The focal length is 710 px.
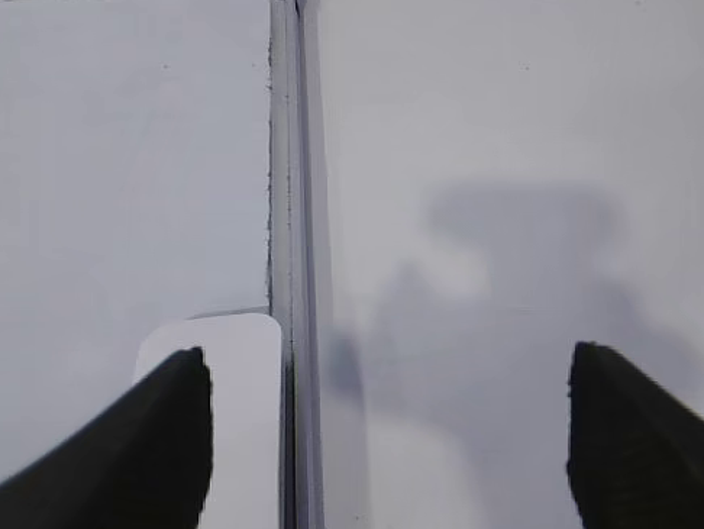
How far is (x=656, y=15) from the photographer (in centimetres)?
46.9

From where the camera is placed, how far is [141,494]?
91mm

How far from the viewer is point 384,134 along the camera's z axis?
1.382 ft

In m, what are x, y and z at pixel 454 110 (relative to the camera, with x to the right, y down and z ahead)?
(0.062, -0.094, 0.429)

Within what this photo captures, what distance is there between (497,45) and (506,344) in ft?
0.723

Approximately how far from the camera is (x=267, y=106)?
1.434 feet

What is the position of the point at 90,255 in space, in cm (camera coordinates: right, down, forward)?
(-13.5, -0.5, 38.0)

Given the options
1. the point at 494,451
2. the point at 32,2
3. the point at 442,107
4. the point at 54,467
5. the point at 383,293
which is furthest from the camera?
the point at 32,2

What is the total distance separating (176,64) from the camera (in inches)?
18.25

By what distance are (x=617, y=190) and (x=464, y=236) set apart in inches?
3.62

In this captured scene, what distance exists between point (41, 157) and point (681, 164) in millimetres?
367

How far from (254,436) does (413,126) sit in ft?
0.721

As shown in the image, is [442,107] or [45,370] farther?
[442,107]

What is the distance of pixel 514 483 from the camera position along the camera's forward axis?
0.304m

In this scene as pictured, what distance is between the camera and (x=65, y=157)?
42.2cm

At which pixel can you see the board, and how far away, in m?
(538, 139), 0.411 m

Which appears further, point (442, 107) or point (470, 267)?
point (442, 107)

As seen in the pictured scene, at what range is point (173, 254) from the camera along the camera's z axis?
378 millimetres
